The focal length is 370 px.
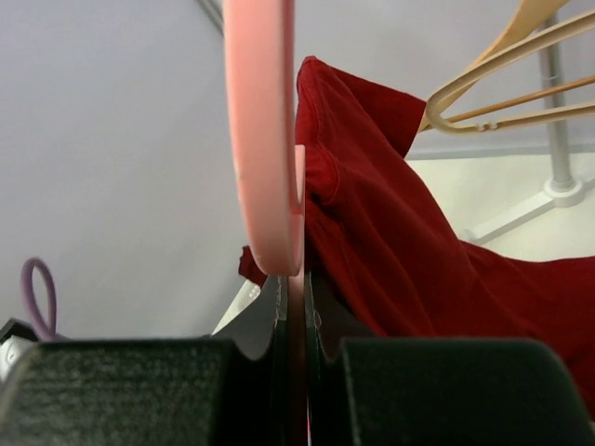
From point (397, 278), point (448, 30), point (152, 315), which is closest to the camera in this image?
point (397, 278)

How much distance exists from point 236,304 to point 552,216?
0.72 m

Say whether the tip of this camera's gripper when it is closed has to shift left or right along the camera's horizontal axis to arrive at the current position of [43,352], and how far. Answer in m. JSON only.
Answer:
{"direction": "left", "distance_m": 0.022}

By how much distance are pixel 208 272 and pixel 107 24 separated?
591 millimetres

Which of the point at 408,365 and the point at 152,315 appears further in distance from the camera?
the point at 152,315

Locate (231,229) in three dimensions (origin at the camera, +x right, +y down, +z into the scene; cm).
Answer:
(-18.9, 0.6, 98.2)

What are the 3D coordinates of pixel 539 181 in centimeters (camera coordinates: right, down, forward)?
(44.7, -8.5, 67.6)

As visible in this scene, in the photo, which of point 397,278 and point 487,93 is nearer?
point 397,278

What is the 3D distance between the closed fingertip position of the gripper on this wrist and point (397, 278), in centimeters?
6.6

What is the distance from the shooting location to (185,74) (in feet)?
2.77

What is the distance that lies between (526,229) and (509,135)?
0.23m

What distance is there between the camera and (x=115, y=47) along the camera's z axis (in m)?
0.74

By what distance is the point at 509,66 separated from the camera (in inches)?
25.07

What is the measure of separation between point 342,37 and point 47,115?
1.956ft

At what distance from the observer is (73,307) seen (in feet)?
2.42

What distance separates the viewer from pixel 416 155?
0.91 meters

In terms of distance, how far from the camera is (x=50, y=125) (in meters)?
0.67

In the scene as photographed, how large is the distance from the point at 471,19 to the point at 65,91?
0.74m

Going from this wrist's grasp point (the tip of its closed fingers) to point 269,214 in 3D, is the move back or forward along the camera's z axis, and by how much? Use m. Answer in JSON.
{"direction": "back", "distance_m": 0.074}

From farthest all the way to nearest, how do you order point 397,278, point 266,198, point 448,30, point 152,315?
point 152,315
point 448,30
point 397,278
point 266,198

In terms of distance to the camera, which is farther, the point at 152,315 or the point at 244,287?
the point at 244,287

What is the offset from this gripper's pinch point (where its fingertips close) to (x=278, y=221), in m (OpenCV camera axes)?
(-0.003, -0.021, -0.072)

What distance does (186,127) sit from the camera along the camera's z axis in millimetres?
863

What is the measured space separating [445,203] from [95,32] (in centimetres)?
78.6

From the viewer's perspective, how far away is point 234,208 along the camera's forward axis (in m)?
0.98

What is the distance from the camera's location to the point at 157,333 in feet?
2.85

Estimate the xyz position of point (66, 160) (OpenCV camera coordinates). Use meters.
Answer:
(-0.455, -0.129, 0.698)
